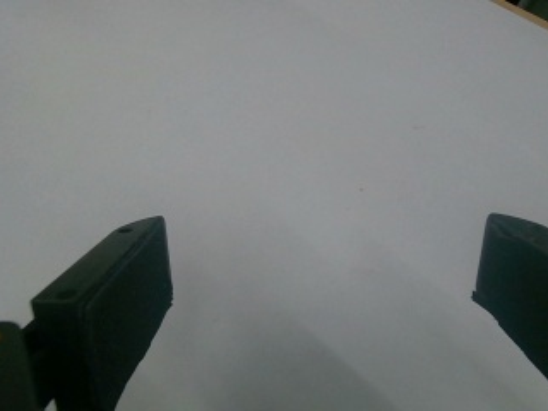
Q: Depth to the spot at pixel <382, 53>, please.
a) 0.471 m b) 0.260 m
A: b
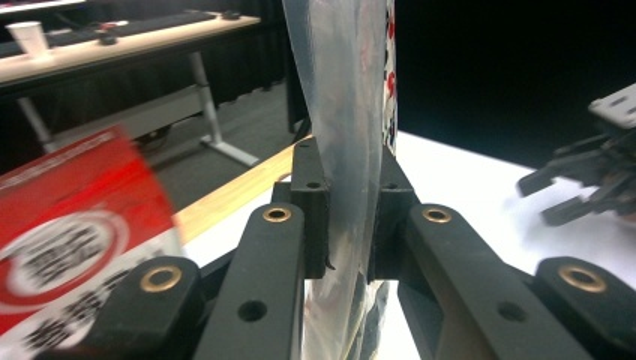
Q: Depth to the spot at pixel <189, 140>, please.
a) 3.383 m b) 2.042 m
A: b
